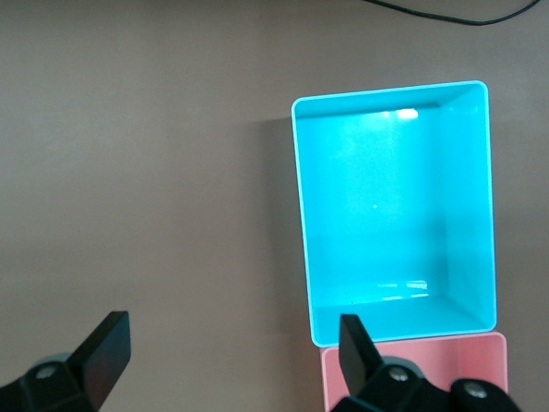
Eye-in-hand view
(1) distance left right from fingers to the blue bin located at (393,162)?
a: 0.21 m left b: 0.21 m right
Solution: b
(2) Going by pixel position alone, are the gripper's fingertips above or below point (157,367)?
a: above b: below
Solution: a
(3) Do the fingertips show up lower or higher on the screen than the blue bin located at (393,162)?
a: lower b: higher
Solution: a
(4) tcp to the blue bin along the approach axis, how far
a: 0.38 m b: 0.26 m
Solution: a
